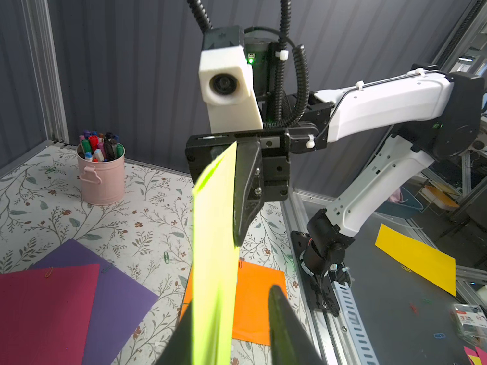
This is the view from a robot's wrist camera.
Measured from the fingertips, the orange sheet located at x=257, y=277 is 42.4 centimeters away.
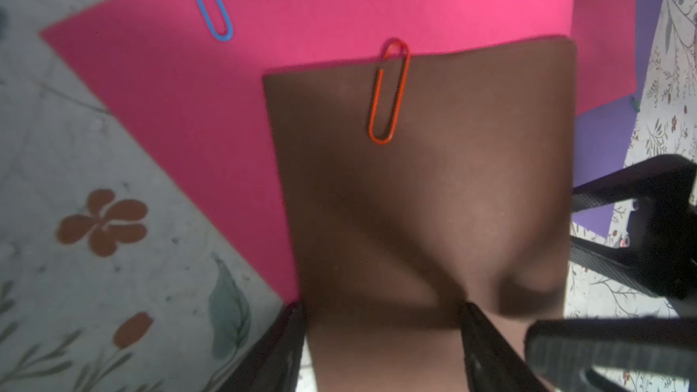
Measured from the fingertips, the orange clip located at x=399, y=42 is 9.0 centimeters away.
